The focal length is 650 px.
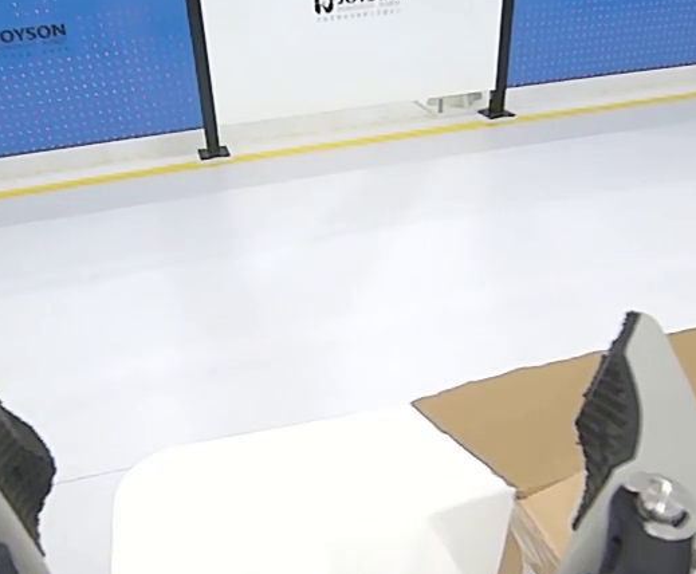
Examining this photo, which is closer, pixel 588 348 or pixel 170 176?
pixel 588 348

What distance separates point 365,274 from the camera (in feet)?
6.696

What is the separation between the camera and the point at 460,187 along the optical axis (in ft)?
8.369

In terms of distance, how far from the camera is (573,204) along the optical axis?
242.4 cm

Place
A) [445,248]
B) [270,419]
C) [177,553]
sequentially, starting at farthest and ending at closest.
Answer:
[445,248] > [270,419] > [177,553]

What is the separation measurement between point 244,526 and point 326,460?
86mm

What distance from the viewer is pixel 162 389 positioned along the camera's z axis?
1.611 meters

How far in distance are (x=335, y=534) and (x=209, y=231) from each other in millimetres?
1919

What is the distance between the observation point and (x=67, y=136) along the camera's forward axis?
2.694 meters

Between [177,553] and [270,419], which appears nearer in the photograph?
[177,553]

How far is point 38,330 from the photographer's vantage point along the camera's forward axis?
1809mm

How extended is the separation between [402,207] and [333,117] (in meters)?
0.927

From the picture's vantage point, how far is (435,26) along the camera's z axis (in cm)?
294.2

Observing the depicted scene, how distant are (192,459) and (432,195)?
6.851ft

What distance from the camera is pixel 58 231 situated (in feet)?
7.568

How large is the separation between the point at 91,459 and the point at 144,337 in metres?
0.442

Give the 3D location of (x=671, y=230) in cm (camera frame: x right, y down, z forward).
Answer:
(109.4, -19.4, 226.4)

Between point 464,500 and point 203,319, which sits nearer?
point 464,500

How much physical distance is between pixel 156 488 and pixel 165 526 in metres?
0.036

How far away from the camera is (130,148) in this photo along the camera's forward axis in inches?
115.43

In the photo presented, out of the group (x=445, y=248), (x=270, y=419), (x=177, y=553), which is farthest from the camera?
(x=445, y=248)

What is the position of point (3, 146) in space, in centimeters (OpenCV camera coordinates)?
(-148.4, -60.7, 263.6)

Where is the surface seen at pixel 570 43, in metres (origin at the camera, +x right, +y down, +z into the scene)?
(1.075, -1.177, 3.184)
